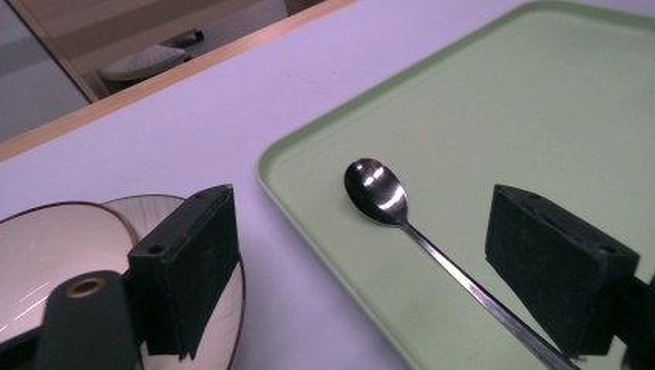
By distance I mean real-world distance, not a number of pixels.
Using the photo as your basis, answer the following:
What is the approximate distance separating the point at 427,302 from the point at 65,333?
0.161 meters

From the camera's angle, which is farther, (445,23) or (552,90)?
(445,23)

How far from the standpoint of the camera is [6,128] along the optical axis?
3.543 feet

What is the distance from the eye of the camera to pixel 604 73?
0.279 meters

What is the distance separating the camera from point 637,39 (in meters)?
0.303

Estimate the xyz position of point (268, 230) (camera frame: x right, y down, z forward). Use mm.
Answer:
(-40, 31, 227)

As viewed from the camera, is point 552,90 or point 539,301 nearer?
point 539,301

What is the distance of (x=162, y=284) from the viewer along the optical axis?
2.52 inches

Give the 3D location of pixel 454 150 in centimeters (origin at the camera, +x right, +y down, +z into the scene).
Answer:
(9.3, -2.6, 24.6)

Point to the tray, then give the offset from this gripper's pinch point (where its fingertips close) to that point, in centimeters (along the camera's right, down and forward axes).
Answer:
(543, 116), offset (15.6, -6.1, 14.3)

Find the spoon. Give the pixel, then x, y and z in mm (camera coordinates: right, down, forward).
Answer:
(386, 195), at (39, 6, 220)

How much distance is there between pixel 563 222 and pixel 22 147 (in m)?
0.511

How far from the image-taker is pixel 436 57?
326 millimetres

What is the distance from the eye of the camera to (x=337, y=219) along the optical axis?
0.727ft

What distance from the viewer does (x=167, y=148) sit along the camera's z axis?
30.7 centimetres

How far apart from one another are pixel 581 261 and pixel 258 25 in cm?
210.4

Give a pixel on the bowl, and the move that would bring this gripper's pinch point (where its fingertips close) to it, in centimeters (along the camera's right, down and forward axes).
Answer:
(54, 255), offset (-14.8, 2.8, 5.5)

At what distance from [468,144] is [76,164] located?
0.348 m

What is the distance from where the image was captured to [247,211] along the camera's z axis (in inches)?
9.48

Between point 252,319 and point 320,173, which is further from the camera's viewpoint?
point 320,173
